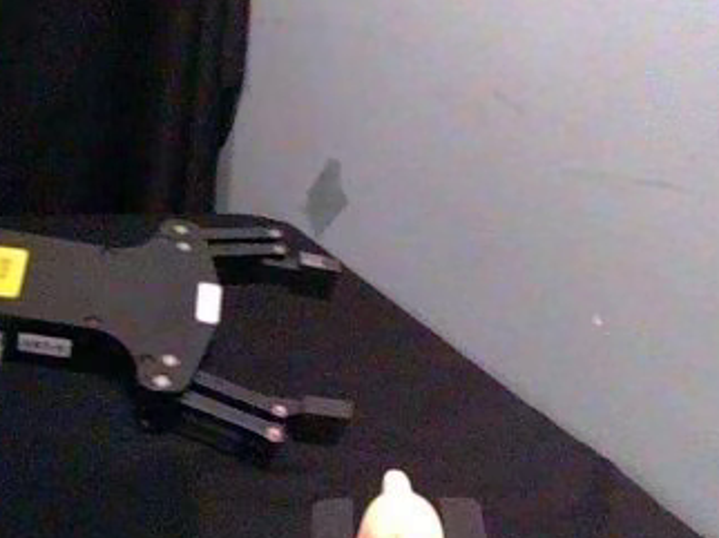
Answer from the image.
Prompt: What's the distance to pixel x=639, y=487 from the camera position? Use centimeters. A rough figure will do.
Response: ~52cm.

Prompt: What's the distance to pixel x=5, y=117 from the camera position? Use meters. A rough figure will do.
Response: ~0.89m.

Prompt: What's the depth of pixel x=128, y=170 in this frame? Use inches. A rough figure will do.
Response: ~38in.

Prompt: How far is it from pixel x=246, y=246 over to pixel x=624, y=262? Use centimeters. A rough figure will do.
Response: ~26cm.

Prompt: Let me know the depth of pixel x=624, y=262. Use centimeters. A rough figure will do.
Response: ~52cm.

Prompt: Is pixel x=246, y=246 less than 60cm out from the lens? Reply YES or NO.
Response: YES.

